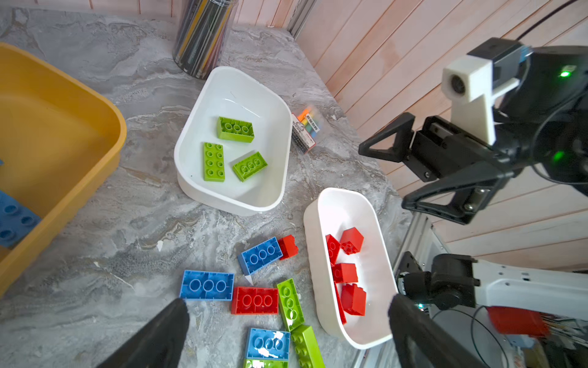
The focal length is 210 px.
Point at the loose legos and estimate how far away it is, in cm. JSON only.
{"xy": [207, 285], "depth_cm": 27.1}
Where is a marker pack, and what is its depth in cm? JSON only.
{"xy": [306, 127], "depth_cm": 51.1}
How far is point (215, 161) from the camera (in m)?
0.35
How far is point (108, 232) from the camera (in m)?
0.25
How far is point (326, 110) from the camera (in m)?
0.62
